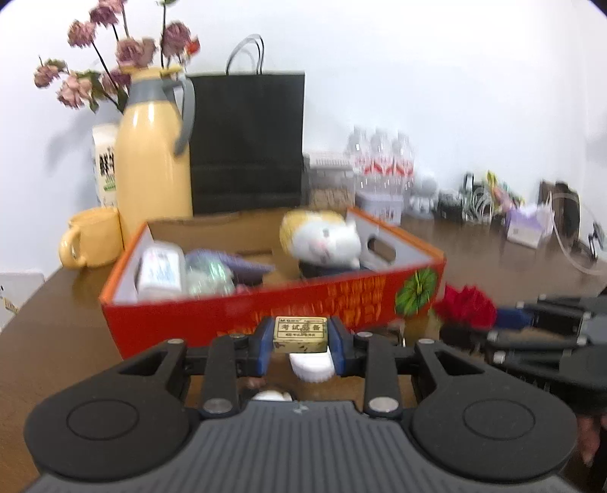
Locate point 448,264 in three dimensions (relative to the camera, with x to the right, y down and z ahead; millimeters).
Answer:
(254, 18, 443)

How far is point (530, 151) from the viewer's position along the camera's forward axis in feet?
2.615

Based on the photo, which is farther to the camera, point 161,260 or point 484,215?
point 484,215

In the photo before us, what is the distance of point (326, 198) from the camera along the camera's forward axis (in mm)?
593

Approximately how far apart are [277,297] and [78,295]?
29.7 centimetres

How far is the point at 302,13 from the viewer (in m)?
0.520

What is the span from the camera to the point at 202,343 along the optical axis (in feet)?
0.686

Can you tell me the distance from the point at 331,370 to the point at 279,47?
68.5cm

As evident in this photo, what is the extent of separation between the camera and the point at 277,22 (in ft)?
1.713

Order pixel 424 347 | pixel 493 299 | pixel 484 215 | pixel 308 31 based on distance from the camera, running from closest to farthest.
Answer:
pixel 424 347, pixel 493 299, pixel 308 31, pixel 484 215

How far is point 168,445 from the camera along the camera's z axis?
0.138ft

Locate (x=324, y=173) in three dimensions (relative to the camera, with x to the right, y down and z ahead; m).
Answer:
(0.045, -0.163, 0.560)

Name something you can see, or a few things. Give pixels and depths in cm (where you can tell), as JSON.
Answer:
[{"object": "plush cat", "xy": [321, 239], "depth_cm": 29.1}, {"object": "table", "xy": [57, 341]}, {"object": "small eraser", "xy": [301, 335], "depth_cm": 12.5}, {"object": "packet", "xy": [159, 270], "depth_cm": 21.0}, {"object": "red box", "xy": [243, 307], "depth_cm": 20.7}]

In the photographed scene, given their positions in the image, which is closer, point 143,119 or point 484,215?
point 143,119

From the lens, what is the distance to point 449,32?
580 millimetres

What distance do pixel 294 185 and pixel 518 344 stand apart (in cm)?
51.8

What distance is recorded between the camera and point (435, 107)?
67.9cm
